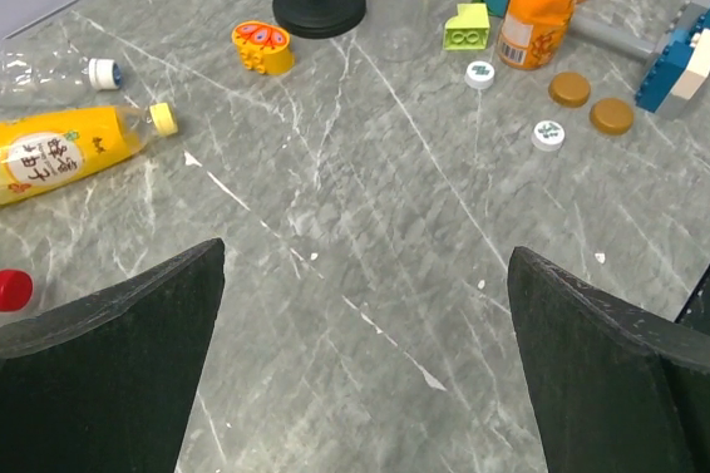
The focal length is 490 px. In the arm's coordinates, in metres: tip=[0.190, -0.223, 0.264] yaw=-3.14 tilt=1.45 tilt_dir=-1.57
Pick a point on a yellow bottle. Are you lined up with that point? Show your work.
Yellow bottle: at (43, 152)
Going straight down, the gripper lands at: (377, 403)
Offset right in the picture ≈ -0.288 m
Offset up in the picture ≈ 0.184 m
Picture right, in the arm's axes = (cos(yaw), sin(yaw)) = (cos(-3.14), sin(-3.14)) = (-1.000, -0.002)
Picture up, in the arm's axes = (-sin(yaw), cos(yaw)) = (0.002, -1.000)
Move = offset right × picture right + offset up × picture up = -0.288 × (-1.000, -0.002) + 0.184 × (0.002, -1.000) = (0.288, -0.183) m
Target = tip + move = (0.190, -0.223) + (0.288, -0.183) = (0.478, -0.406) m
Distance to move = √(0.288² + (-0.183)²) = 0.341 m
Lined up (within 0.02 m)? 0.341 ≥ 0.02, so no
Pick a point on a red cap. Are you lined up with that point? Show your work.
Red cap: at (9, 287)
Going straight down, the gripper lands at: (377, 403)
Offset right in the picture ≈ -0.278 m
Offset up in the picture ≈ 0.068 m
Picture right, in the arm's axes = (cos(yaw), sin(yaw)) = (cos(-3.14), sin(-3.14)) = (-1.000, -0.002)
Picture up, in the arm's axes = (-sin(yaw), cos(yaw)) = (0.002, -1.000)
Move = offset right × picture right + offset up × picture up = -0.278 × (-1.000, -0.002) + 0.068 × (0.002, -1.000) = (0.278, -0.067) m
Target = tip + move = (0.190, -0.223) + (0.278, -0.067) = (0.468, -0.290) m
Distance to move = √(0.278² + (-0.067)²) = 0.286 m
Lined up (within 0.02 m)? 0.286 ≥ 0.02, so no
